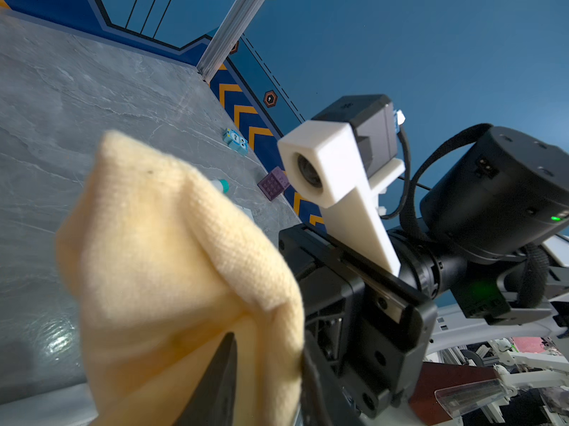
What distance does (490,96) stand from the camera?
542 millimetres

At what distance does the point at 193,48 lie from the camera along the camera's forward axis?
66.7 cm

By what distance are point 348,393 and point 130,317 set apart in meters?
0.135

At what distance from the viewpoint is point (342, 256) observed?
152 mm

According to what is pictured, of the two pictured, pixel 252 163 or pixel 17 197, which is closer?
pixel 17 197

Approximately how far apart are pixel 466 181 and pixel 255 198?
0.456 meters

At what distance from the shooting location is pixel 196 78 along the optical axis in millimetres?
649

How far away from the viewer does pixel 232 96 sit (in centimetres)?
74.3

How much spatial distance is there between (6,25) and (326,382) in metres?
0.570

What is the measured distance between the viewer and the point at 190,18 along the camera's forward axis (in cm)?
59.0

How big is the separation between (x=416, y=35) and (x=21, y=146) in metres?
0.741

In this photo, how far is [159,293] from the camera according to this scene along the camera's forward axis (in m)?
0.082

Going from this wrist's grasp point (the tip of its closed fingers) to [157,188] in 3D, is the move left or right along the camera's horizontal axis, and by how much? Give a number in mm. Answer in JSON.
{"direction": "left", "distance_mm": 32}

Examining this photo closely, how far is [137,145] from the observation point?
69 mm

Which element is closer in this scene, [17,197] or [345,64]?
[17,197]

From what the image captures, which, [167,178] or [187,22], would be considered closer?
[167,178]

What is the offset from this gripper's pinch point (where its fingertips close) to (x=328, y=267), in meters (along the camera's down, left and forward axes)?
(-0.019, -0.031, 0.047)

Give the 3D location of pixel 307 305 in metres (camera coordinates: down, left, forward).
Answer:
(0.044, -0.011, 0.123)

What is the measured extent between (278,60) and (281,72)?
3.2 centimetres

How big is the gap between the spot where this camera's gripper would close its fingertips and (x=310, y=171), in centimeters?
7.4

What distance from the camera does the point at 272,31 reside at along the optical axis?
655 mm

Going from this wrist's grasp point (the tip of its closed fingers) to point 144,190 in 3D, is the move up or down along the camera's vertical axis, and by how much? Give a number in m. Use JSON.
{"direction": "up", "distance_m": 0.055}

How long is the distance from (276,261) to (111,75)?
53.2cm

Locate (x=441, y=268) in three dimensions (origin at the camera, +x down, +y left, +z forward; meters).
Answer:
(0.037, -0.111, 0.179)

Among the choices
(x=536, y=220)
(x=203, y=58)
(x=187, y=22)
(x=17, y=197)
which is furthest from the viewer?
(x=203, y=58)

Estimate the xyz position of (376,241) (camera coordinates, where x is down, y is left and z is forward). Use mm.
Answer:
(15, -50, 134)

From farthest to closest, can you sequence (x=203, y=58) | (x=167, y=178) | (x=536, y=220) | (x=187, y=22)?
(x=203, y=58), (x=187, y=22), (x=536, y=220), (x=167, y=178)
